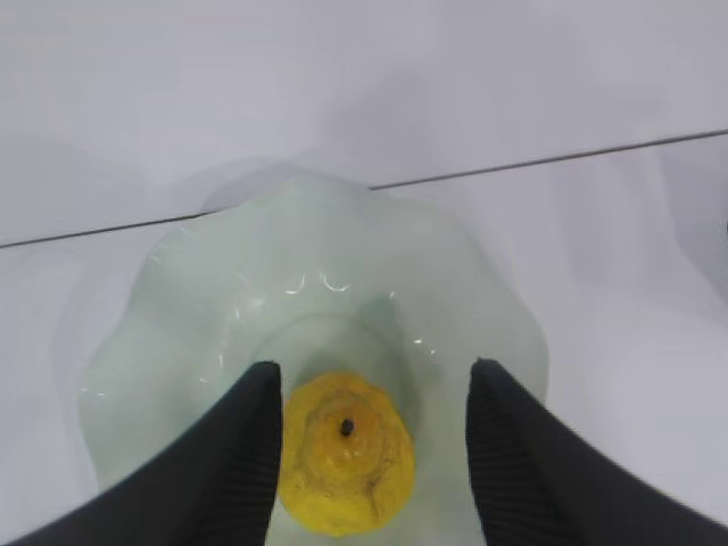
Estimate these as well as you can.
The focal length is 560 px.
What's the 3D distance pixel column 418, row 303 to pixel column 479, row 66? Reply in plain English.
Straight-line distance, pixel column 418, row 303 to pixel column 479, row 66: 0.165 metres.
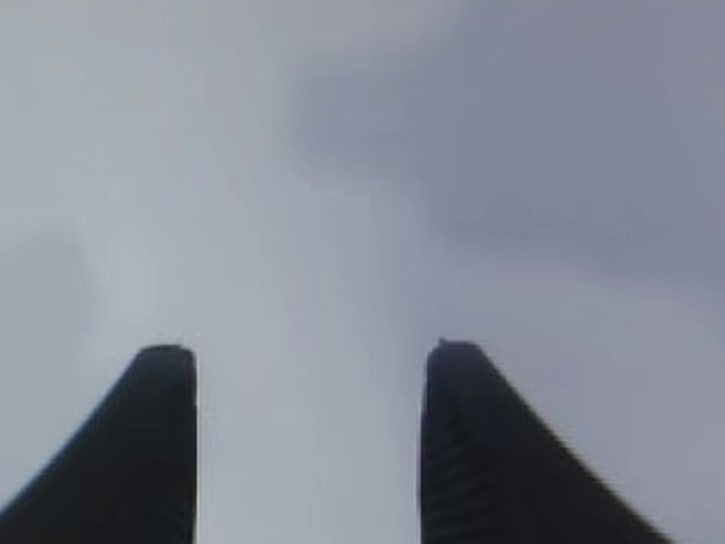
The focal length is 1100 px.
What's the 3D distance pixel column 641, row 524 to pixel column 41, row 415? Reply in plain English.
Straight-line distance, pixel column 641, row 524 to pixel column 41, row 415: 0.191 metres.
